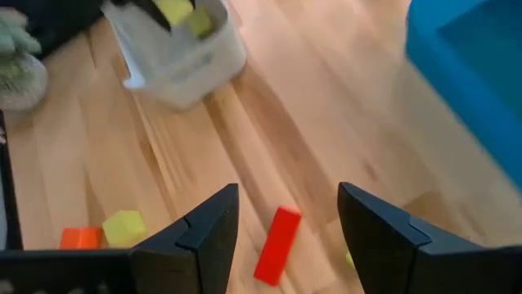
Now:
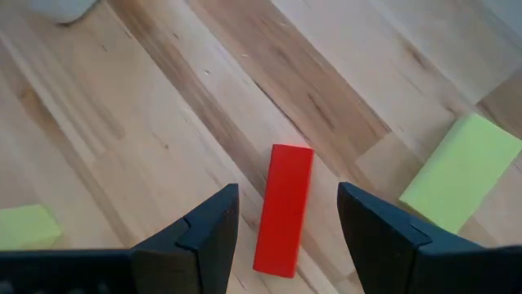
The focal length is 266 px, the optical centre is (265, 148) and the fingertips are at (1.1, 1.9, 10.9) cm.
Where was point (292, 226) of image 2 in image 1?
[282, 254]
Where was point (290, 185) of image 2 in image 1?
[283, 231]
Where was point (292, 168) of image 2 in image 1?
[286, 222]
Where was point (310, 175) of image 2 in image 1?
[297, 228]
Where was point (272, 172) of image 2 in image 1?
[275, 221]
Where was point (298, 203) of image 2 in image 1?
[286, 242]
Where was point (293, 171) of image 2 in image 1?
[286, 224]
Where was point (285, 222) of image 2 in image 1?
[276, 252]
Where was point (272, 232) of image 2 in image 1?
[268, 256]
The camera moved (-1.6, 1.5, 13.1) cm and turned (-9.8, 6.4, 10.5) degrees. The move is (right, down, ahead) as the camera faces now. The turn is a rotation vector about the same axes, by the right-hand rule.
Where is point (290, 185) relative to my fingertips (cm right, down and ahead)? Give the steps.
Same point in image 1: (283, 231)
Lens distortion: small
With the camera's turn undone = (283, 231) rotated by (9.8, -6.4, -10.5) degrees = (263, 181)
Parallax in x = 263 - 290 = -27 px
Pixels from centre = 263 - 265 = -2 px
Depth = (focal length * move right - pixels from centre * move ahead) / parallax = (266 * (-1.6) - (-2) * 13.1) / (-27) = (-425.6 - (-26.2)) / (-27) = -399.4 / (-27) = 14.8 cm
Right of the camera = (x - centre x) * depth / focal length = (290 - 265) * 14.8 / 266 = 1.4 cm
Down from the camera = (y - centre y) * depth / focal length = (185 - 148) * 14.8 / 266 = 2.1 cm
Offset = (right, down, depth) - fingertips = (1.4, 2.1, 14.8) - (1.1, 1.9, 10.9) = (0.3, 0.2, 3.9) cm
Between the fingers? no
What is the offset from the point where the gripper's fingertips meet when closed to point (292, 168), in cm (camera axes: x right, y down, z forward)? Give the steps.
Same point in image 1: (286, 222)
Lens distortion: small
With the camera's turn undone = (286, 222) rotated by (9.8, -6.4, -10.5) degrees = (265, 173)
Parallax in x = 265 - 292 = -27 px
Pixels from centre = 265 - 265 = 0 px
Depth = (focal length * move right - pixels from centre * move ahead) / parallax = (266 * (-1.6) - 0 * 13.1) / (-27) = (-425.6 - 0) / (-27) = -425.6 / (-27) = 15.8 cm
Right of the camera = (x - centre x) * depth / focal length = (292 - 265) * 15.8 / 266 = 1.6 cm
Down from the camera = (y - centre y) * depth / focal length = (168 - 148) * 15.8 / 266 = 1.2 cm
Offset = (right, down, depth) - fingertips = (1.6, 1.2, 15.8) - (1.1, 1.9, 10.9) = (0.5, -0.7, 4.9) cm
Between the fingers? no
